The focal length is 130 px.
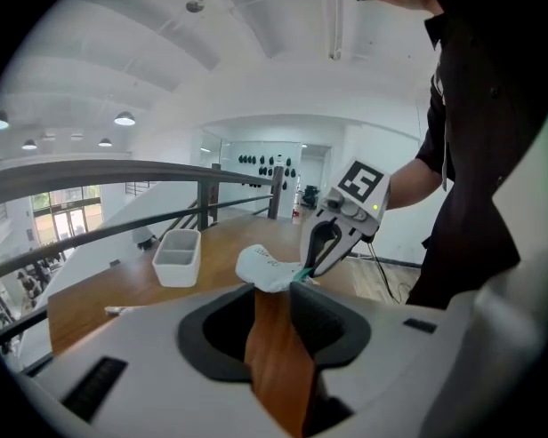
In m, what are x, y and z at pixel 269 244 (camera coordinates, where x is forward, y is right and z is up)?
(0.523, -0.016, -0.103)

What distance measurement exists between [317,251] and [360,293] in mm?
1592

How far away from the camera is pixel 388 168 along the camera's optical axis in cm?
162.6

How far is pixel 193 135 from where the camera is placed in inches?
105.94

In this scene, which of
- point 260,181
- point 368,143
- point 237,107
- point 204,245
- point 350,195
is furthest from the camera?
point 237,107

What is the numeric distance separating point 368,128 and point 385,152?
1.478 ft

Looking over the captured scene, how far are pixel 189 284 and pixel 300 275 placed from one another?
0.240m

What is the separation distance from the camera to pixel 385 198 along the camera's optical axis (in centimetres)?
15.4

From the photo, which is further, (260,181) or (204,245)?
(260,181)

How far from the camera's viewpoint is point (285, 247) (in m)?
0.512

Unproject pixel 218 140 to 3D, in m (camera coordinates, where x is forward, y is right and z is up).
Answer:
(3.843, -1.838, 2.611)

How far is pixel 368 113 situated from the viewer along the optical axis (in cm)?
145.9

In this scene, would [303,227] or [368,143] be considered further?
[368,143]

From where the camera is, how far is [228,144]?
4118 mm

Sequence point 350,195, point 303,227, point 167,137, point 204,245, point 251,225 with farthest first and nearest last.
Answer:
point 167,137 → point 251,225 → point 204,245 → point 303,227 → point 350,195

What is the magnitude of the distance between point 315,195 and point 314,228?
616.5 centimetres

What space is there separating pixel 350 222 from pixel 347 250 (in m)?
0.044

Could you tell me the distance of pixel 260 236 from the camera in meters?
0.583

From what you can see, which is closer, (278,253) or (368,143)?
(278,253)

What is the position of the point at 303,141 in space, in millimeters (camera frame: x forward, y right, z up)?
(3493, 872, 2242)

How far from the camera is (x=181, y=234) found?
316 mm

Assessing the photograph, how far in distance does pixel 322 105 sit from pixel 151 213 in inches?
120.67

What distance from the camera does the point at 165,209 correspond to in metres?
1.754
